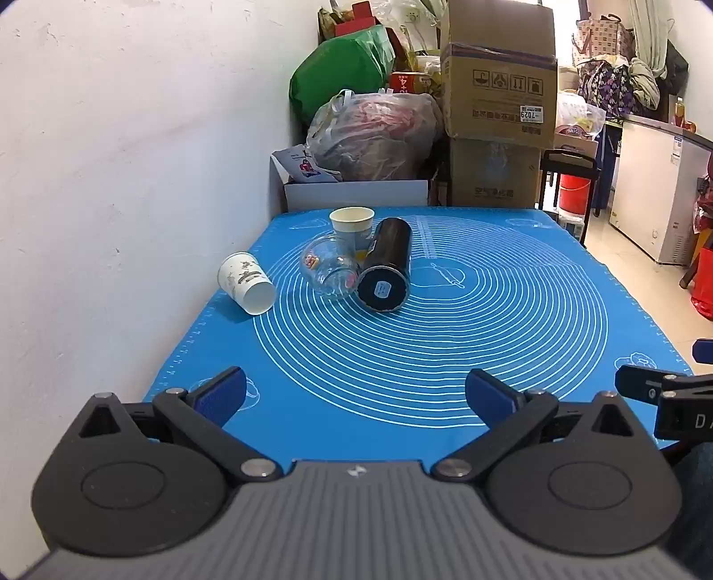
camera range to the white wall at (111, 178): 28.5 centimetres
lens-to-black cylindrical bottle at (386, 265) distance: 40.8 centimetres
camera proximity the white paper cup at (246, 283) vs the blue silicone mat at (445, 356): the blue silicone mat
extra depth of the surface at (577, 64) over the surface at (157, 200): 152.3 centimetres
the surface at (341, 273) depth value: 43.4 centimetres
